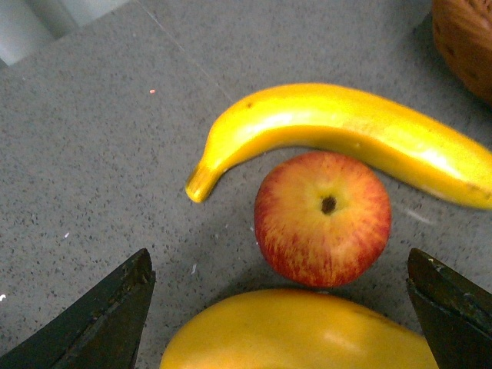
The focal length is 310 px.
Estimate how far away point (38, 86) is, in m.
0.282
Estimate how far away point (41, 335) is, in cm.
6.1
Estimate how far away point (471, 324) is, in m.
0.074
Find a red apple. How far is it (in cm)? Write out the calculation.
Position in the image: (322, 217)
Edge pixels: (254, 219), (390, 219)
Apparent size = 390 - 254 = 136 px
Physical size ~ 6.1 cm
Depth = focal length * physical size / apparent size = 310 * 6.1 / 136 = 13.9 cm
